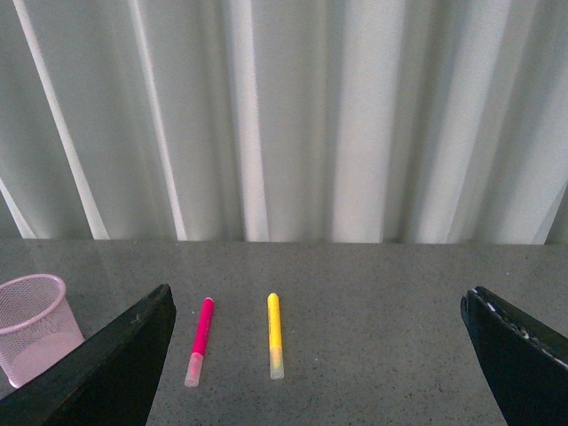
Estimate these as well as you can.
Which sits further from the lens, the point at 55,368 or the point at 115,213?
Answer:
the point at 115,213
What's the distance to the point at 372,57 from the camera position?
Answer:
approximately 48.8 centimeters
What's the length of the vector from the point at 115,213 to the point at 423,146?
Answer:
approximately 56.2 centimeters
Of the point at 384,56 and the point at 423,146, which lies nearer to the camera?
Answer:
the point at 384,56
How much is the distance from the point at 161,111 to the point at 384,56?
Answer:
approximately 33.6 centimeters
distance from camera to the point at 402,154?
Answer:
approximately 59.8 centimeters
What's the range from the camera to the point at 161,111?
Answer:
approximately 53.8 centimeters
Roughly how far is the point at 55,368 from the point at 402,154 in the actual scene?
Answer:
approximately 59.9 centimeters
